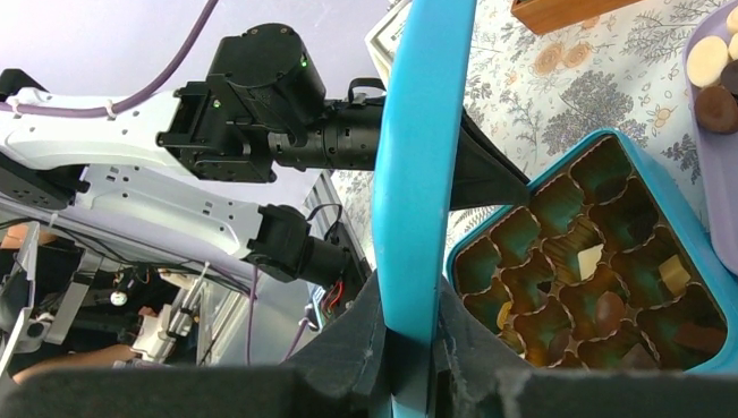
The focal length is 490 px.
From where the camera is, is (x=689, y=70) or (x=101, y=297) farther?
(x=101, y=297)

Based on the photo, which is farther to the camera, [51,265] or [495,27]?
[51,265]

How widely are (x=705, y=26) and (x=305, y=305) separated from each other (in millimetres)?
634

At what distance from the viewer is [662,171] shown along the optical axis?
32.3 centimetres

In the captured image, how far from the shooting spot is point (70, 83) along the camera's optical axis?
812 millimetres

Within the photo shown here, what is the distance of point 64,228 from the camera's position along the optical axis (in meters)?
0.89

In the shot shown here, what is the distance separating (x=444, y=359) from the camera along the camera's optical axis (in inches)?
3.03

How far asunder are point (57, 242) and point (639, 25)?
0.96 meters

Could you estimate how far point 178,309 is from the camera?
4.937 ft

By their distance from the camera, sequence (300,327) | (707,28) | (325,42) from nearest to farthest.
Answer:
(707,28)
(300,327)
(325,42)

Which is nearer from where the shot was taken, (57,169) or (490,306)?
(490,306)

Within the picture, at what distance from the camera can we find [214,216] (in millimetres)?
602

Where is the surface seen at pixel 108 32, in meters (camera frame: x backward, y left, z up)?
(-0.788, 0.396, 0.270)

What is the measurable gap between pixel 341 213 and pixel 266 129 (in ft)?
1.45

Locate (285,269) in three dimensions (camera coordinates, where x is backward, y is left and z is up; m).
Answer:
(-0.649, 0.107, -0.078)

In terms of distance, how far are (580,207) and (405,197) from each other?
0.32 meters

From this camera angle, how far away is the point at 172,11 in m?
0.80

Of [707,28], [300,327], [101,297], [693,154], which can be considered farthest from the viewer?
[101,297]

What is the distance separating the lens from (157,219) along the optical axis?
58.5 centimetres

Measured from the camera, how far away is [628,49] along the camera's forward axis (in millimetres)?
421

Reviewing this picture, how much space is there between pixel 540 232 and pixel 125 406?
0.37m

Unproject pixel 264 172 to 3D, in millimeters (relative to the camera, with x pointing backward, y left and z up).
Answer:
(-409, 84, 29)

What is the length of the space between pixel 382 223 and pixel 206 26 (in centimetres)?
83.4
